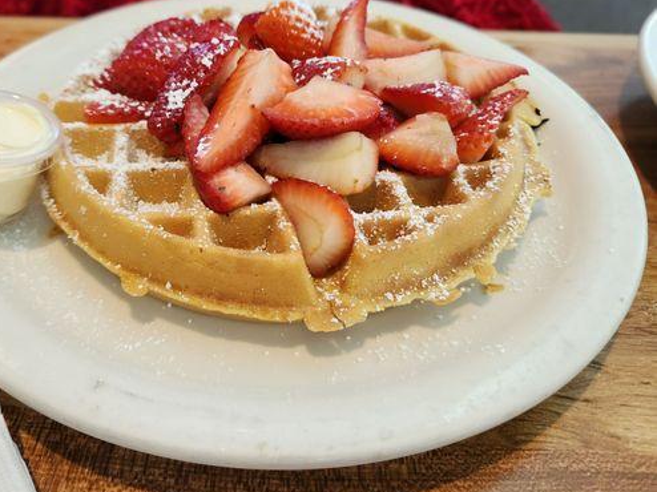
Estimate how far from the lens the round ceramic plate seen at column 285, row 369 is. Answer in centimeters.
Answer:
I'd estimate 41.5 centimeters.
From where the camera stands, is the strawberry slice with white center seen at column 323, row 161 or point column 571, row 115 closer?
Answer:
The strawberry slice with white center seen at column 323, row 161 is the nearer one.
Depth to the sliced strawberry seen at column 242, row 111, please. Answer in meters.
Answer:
I'd say 0.432 meters.
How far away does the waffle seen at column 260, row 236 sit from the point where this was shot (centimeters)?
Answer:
The camera is 43.2 centimeters from the waffle seen at column 260, row 236.
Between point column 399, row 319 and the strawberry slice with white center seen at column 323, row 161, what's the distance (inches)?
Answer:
Roughly 2.8 inches in a straight line.
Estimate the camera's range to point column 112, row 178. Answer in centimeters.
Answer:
Maybe 44.8 centimeters.
